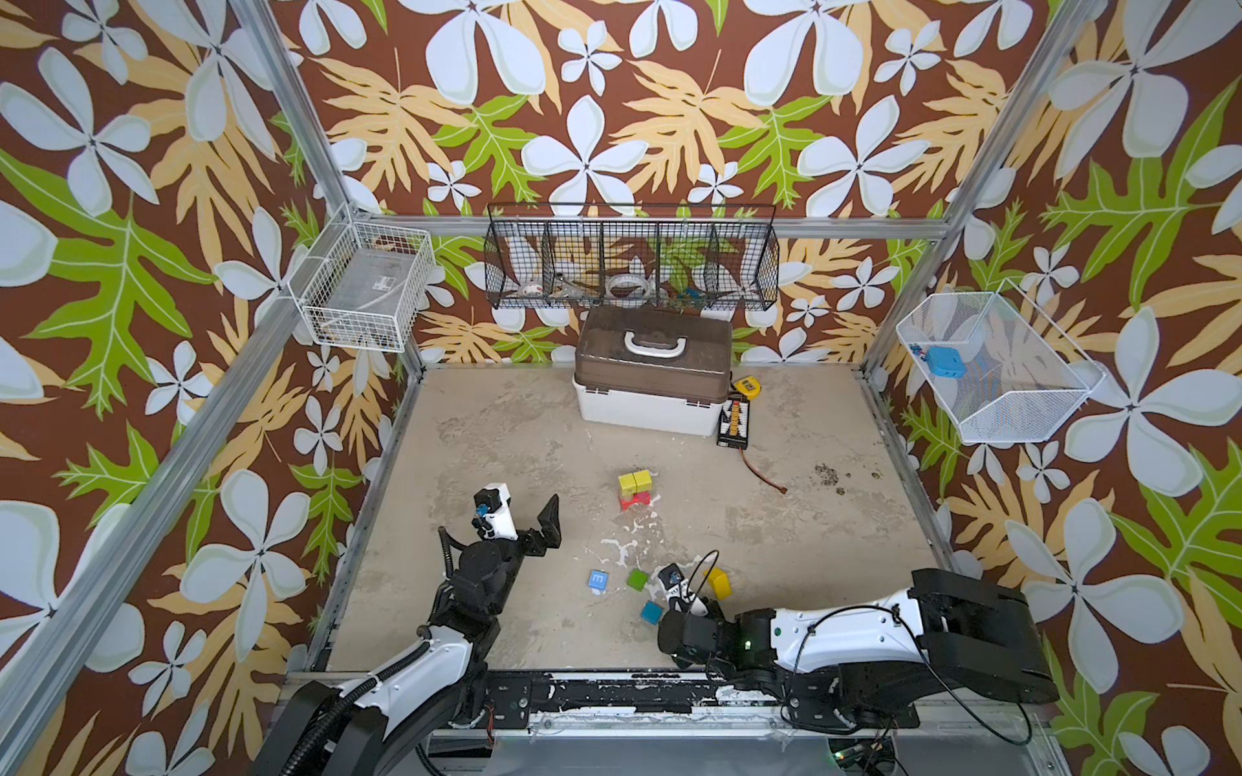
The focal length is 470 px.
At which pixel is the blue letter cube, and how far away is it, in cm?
(598, 578), 86.9 cm
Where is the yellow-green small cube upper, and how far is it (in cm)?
(643, 480), 91.9 cm
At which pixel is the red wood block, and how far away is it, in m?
(638, 497), 0.949 m
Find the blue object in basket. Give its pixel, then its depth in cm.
(945, 361), 86.9 cm
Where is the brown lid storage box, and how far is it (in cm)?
(662, 370), 93.5 cm
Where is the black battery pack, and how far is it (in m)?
(732, 420), 1.098 m
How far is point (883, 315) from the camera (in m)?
1.15
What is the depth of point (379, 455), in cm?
110.6
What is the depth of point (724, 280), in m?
1.02
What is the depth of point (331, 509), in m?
0.91
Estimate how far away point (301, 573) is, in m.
0.82
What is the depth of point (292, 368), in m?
0.80
